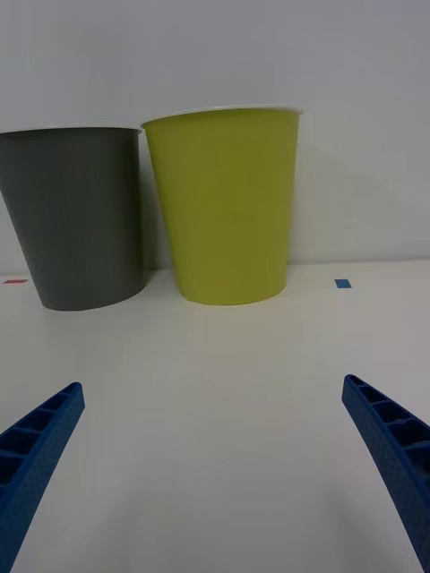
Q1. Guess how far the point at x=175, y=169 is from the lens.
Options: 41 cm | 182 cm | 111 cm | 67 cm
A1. 41 cm

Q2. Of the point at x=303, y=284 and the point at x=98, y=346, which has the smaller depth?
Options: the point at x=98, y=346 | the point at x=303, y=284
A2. the point at x=98, y=346

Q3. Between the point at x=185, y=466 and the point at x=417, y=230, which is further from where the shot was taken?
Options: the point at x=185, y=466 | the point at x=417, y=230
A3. the point at x=417, y=230

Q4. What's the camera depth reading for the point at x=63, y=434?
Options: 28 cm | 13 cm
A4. 13 cm

